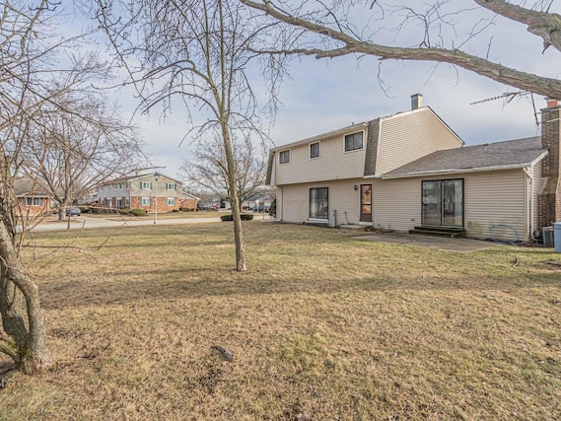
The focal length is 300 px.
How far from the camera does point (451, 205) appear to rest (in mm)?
10746

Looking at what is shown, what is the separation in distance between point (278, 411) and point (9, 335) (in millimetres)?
2315

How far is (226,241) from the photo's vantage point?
34.3 feet

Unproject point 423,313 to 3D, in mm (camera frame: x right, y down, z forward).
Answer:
(1784, 1277, 3626)

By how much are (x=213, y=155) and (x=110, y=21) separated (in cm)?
1805

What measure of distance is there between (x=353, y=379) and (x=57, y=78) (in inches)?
169

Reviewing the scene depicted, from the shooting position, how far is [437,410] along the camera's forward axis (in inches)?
78.8

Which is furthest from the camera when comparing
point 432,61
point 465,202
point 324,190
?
point 324,190

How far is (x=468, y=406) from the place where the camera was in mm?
2018

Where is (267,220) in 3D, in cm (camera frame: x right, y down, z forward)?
(-91, 73, 2190)

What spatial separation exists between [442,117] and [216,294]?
15.1 m

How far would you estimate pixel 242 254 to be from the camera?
585cm

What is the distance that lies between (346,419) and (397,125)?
525 inches

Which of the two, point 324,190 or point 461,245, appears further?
point 324,190

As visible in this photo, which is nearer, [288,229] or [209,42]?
[209,42]

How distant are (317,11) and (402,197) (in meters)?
9.15

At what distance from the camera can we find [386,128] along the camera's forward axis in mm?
12819

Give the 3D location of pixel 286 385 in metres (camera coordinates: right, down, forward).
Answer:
(0.05, 1.39, 2.36)

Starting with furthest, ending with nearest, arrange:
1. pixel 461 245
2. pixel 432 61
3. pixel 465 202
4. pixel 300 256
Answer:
pixel 465 202
pixel 461 245
pixel 300 256
pixel 432 61

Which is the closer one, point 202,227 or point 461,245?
point 461,245

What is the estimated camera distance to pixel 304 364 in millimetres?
2620

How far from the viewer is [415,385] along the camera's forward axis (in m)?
2.27

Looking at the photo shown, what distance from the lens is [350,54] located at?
500 cm
